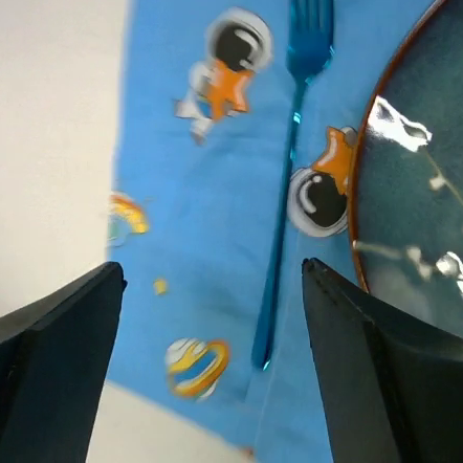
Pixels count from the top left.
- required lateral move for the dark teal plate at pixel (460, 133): right
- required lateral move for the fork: right
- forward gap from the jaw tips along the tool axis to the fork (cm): 13.1
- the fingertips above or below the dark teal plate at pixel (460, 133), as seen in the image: below
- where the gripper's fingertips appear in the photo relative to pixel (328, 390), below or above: above
